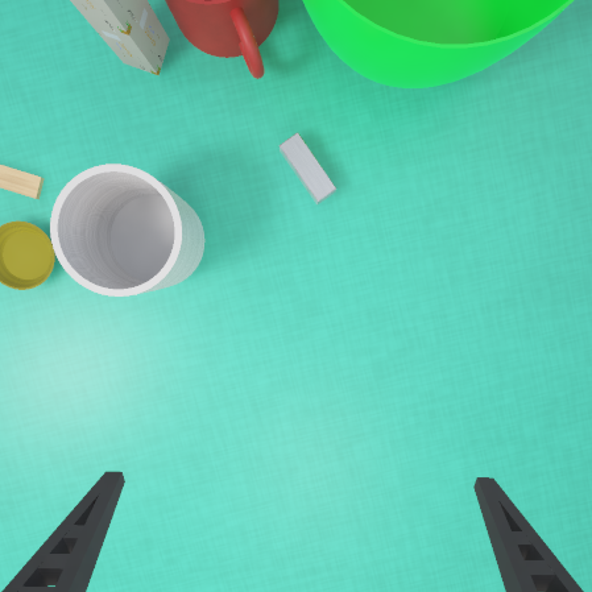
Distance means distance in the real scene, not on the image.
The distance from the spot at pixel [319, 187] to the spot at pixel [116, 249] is 7.0 inches.
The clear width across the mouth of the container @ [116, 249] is 3.1 inches.
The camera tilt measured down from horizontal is 87 deg.
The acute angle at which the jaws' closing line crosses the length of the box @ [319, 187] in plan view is 53 deg.
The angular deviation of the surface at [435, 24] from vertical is 90 deg.
